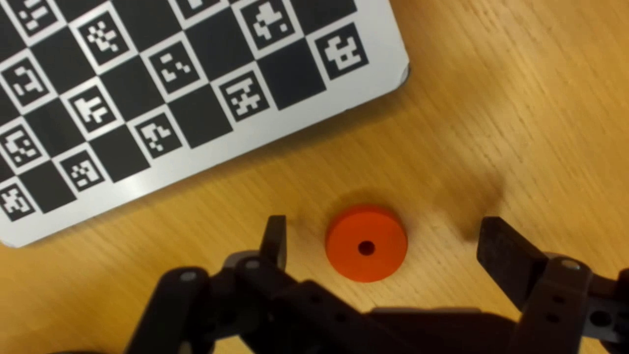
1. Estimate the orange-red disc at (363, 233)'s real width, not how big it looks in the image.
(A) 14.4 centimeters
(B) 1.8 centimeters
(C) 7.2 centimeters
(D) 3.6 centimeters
(D) 3.6 centimeters
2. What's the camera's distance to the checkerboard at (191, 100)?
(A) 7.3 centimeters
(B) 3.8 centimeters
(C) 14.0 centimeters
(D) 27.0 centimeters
(C) 14.0 centimeters
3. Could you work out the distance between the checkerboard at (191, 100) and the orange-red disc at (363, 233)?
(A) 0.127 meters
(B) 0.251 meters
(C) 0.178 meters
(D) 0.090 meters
(D) 0.090 meters
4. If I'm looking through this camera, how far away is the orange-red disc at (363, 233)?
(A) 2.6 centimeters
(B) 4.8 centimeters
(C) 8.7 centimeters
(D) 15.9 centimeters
(D) 15.9 centimeters
